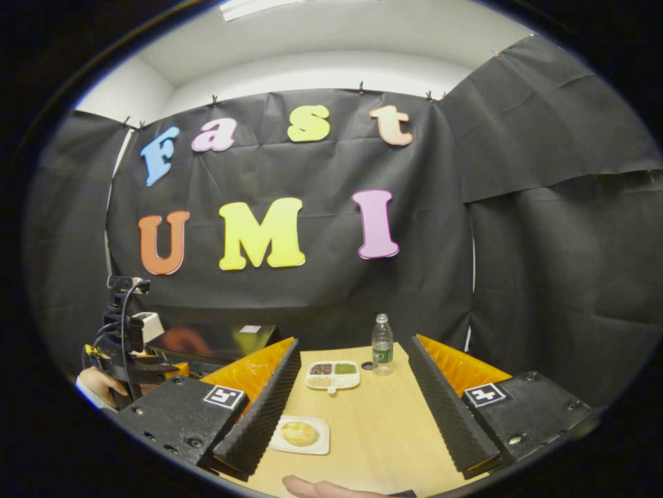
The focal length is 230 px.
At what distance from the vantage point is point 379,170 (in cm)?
87.3

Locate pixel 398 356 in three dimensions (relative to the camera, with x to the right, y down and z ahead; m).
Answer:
(0.213, 0.398, 0.616)

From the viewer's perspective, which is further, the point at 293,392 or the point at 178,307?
the point at 178,307

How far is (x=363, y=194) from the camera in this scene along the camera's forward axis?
850mm

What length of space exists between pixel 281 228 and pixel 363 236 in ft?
1.048

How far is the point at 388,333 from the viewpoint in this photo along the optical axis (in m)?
0.535

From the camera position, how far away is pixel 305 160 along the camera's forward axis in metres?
0.869

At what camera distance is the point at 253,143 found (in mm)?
853

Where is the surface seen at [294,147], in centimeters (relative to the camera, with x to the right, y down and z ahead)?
(-17.0, -50.2, 86.8)

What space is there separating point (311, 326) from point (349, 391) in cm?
37.0

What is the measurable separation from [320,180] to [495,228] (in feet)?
2.386

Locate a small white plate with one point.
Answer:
(315, 445)

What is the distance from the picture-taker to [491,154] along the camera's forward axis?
1.990 ft

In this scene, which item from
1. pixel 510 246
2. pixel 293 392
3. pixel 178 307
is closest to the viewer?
pixel 293 392

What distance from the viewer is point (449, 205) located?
2.727 feet

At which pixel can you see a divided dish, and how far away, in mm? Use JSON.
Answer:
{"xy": [333, 375], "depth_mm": 540}

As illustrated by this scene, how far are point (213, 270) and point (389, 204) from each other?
2.541 feet

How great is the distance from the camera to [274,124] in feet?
2.846

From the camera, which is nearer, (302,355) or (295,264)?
(302,355)
